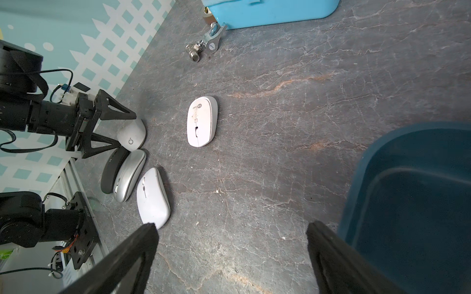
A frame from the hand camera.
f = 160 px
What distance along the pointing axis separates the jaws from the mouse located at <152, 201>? 0.148 m
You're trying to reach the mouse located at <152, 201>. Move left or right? left
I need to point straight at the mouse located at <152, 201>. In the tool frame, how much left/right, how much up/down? 0.138 m to the left, 0.125 m down
